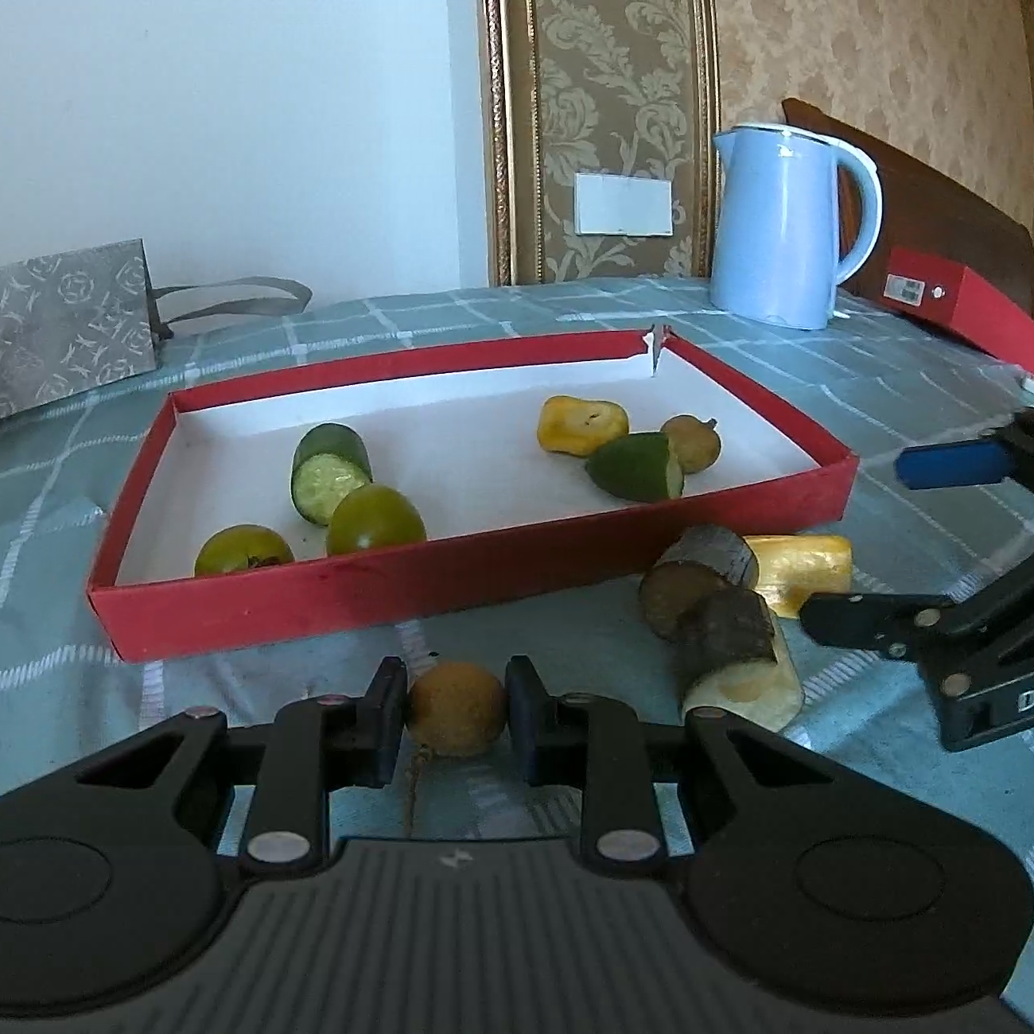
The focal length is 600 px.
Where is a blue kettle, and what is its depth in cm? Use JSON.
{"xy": [783, 227], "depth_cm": 51.5}
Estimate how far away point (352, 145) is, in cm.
66.3
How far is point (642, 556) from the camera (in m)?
0.210
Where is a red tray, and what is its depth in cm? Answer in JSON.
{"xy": [484, 589], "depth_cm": 20.3}
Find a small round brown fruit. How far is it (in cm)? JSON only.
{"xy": [456, 708], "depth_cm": 13.2}
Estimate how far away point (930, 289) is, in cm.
58.5
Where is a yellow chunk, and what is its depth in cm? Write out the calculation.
Position in the image: (580, 425)
Edge pixels: (579, 457), (587, 400)
Size in the image = √((587 − 579)² + (457 − 400)²) = 58 px
True size ≈ 2.8 cm
Depth = focal length × true size / size in the image = 600 × 2.8 / 58 = 29.0 cm
